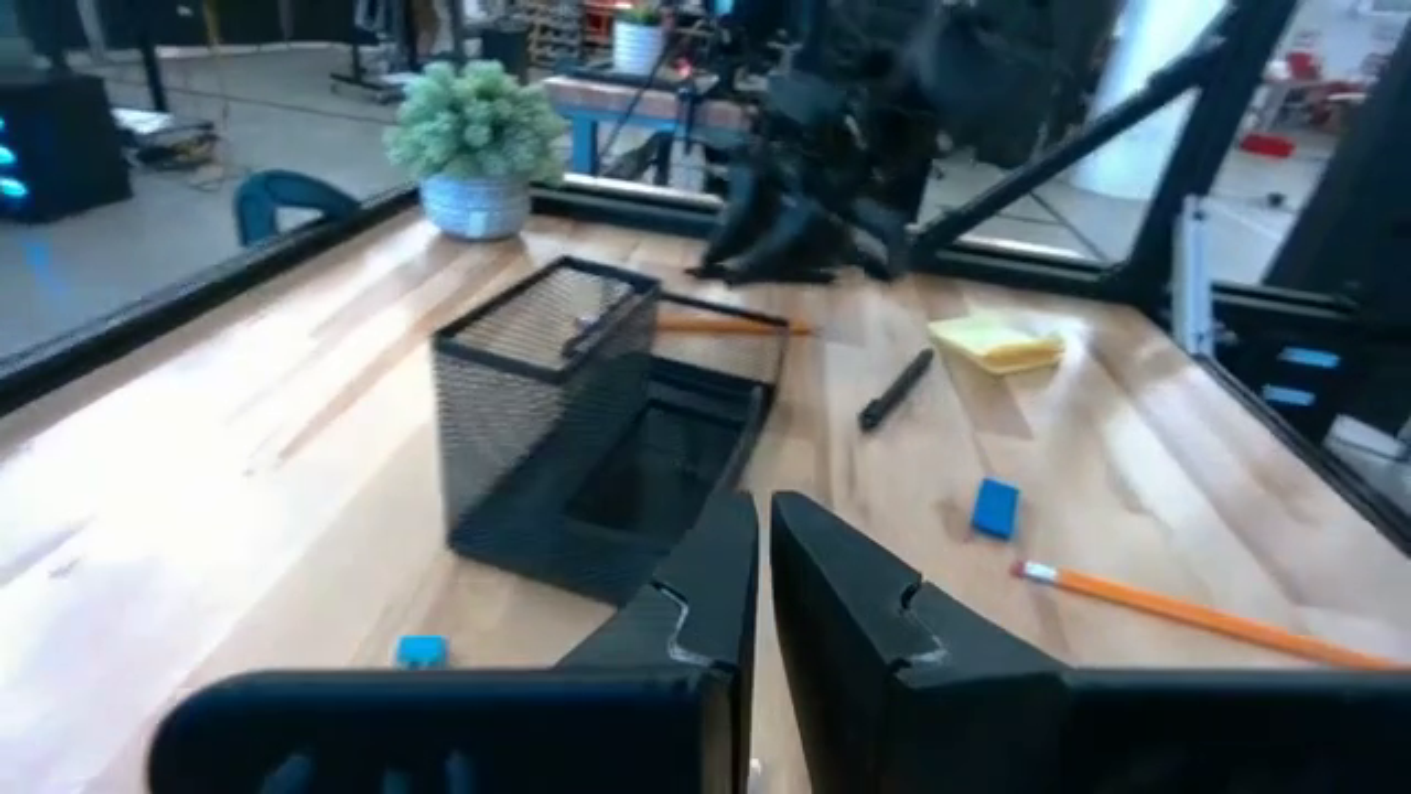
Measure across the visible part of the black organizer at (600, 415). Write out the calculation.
True size ≈ 14.1 cm
Edges: (538, 578), (632, 275)
Apparent size = sqrt((632 - 538)^2 + (578 - 275)^2) = 317 px
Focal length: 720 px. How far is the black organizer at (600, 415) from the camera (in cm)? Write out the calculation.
Distance = focal length * true size / apparent size = 720 * 14.1 / 317 = 32.0 cm
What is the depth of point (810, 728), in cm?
8.3
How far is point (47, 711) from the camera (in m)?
0.231
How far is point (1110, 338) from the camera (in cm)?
62.9
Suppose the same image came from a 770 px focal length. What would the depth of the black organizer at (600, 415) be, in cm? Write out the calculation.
Distance = focal length * true size / apparent size = 770 * 14.1 / 317 = 34.2 cm
